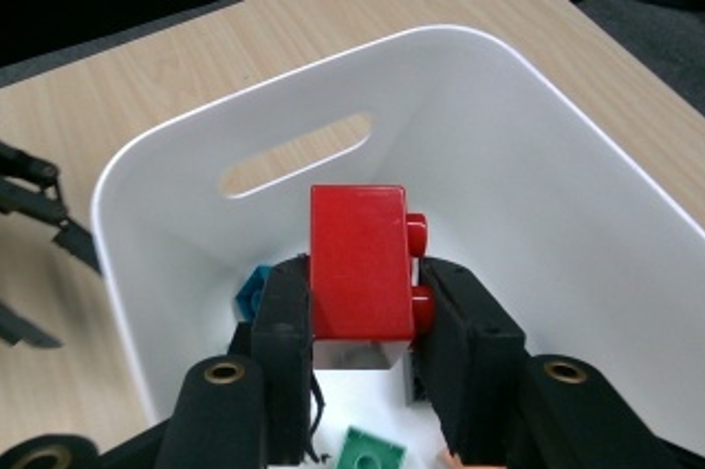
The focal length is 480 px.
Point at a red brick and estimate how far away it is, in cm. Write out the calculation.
Location: (362, 263)
Edges: (309, 277), (415, 277)
Span in the image = 415 - 309 = 106 px
Physical span ≈ 2.0 cm
Distance from the camera = focal length * physical span / span in the image = 480 * 2.0 / 106 = 9.1 cm
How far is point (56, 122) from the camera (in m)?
0.379
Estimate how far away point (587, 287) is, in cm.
21.9
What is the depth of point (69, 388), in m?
0.287
